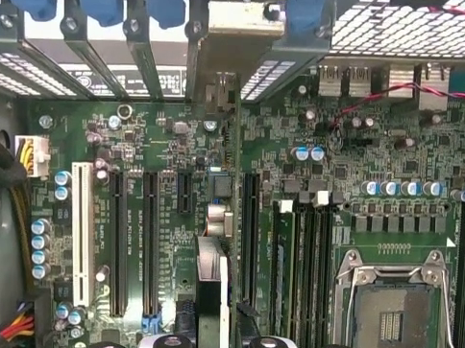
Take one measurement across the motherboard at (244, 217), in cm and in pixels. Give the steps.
Real size: about 27.4 cm
Endpoints: (33, 197), (459, 238)
Size in the image = sqrt((459 - 33)^2 + (238 - 197)^2) = 428 px
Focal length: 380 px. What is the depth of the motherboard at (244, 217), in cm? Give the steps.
Depth = focal length * real size / size in the image = 380 * 27.4 / 428 = 24.3 cm
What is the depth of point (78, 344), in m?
0.238
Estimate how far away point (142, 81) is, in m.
0.184
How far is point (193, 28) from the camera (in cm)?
12.3
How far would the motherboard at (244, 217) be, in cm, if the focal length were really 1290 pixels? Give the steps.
Depth = focal length * real size / size in the image = 1290 * 27.4 / 428 = 82.6 cm
